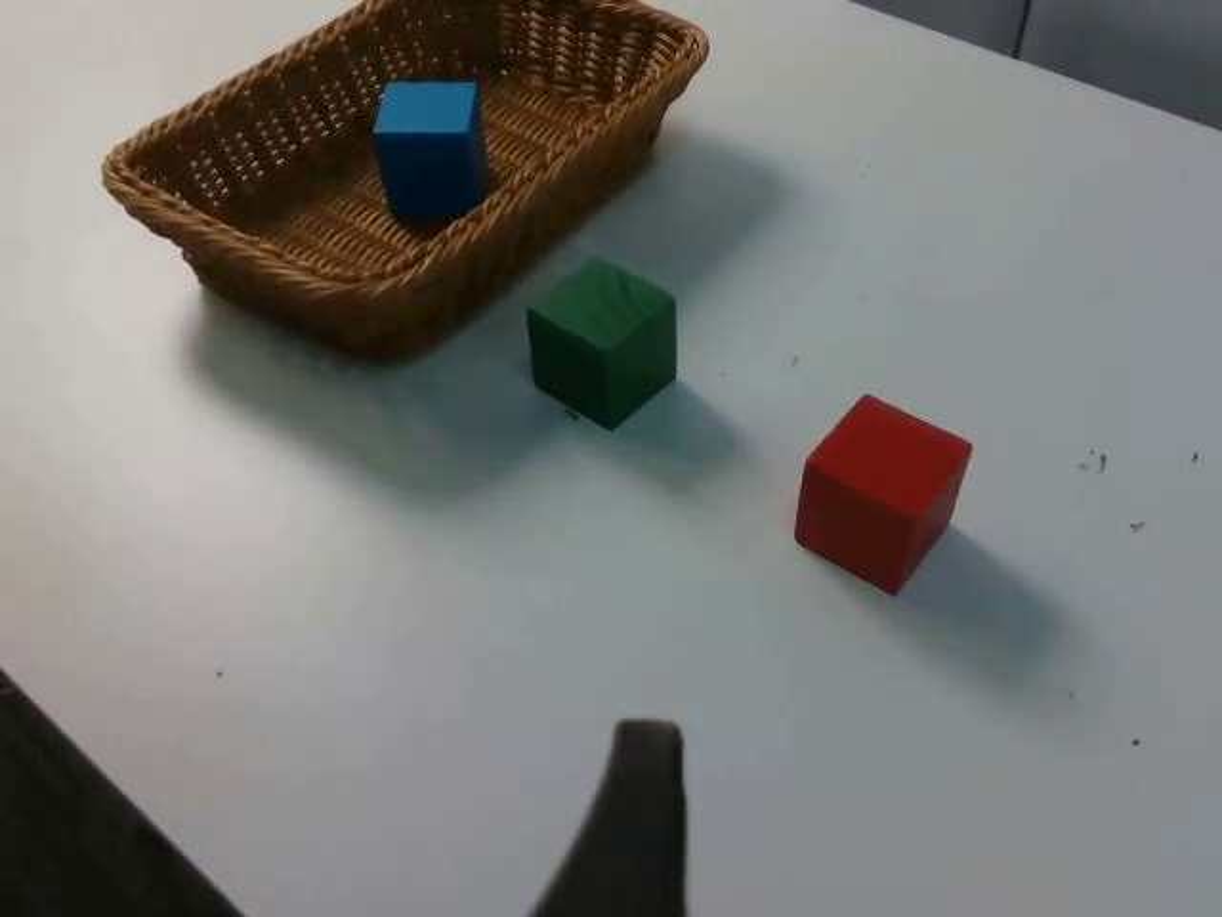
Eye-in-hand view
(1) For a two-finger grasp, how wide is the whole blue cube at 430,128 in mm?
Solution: 54 mm.
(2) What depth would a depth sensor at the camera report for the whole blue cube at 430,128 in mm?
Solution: 598 mm.
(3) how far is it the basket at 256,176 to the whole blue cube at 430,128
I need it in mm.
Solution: 113 mm.
